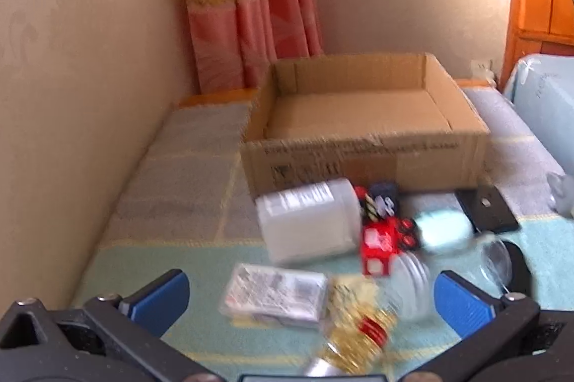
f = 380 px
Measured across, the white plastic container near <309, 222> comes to 8.3 cm.
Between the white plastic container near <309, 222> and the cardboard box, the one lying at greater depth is the cardboard box.
